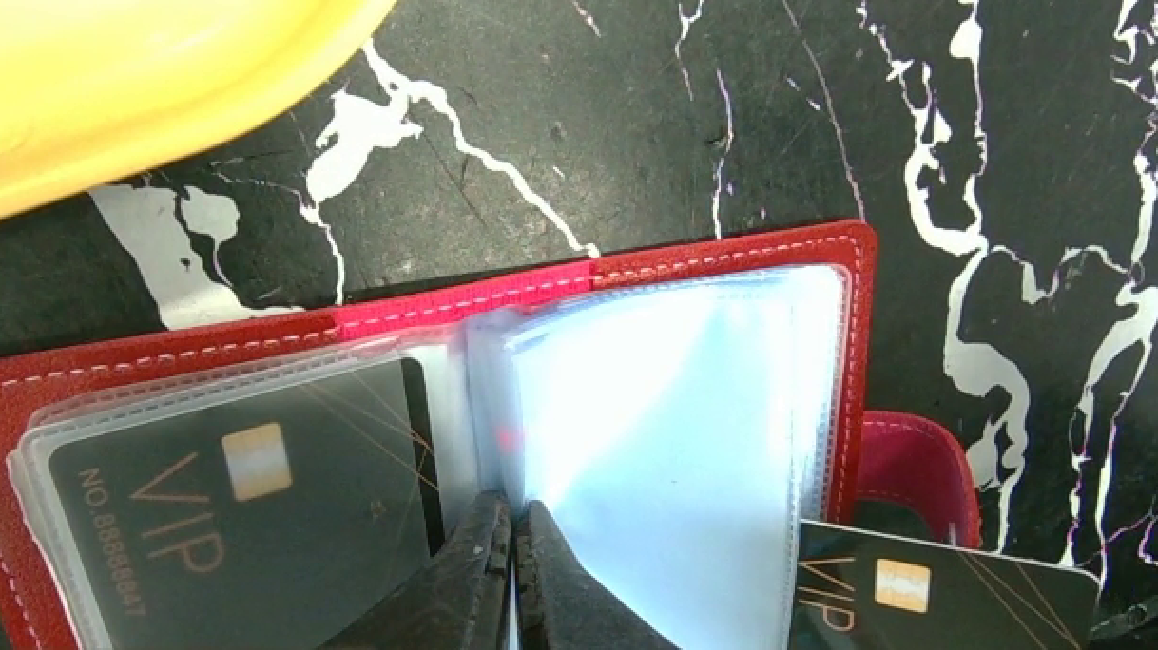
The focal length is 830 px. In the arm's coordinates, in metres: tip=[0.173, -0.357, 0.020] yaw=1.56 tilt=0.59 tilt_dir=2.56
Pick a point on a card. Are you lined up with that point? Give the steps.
Card: pixel (898, 595)
Spot straight below the gripper: (501, 504)
Gap right in the picture ≈ 0.064 m
Gap up in the picture ≈ -0.013 m
Picture right, in the arm's axes = (cos(yaw), sin(yaw)) = (cos(1.56), sin(1.56)) = (0.011, 1.000)
Picture up, in the arm's axes = (-sin(yaw), cos(yaw)) = (-1.000, 0.011)
Move = gap right · picture right + gap up · picture up = 0.064 · (0.011, 1.000) + (-0.013) · (-1.000, 0.011) = (0.014, 0.064) m
New position = tip + move = (0.173, -0.357) + (0.014, 0.064) = (0.187, -0.293) m
Length of the move = √(0.014² + 0.064²) = 0.066 m
Lined up (within 0.02 m)? 0.066 ≥ 0.02, so no
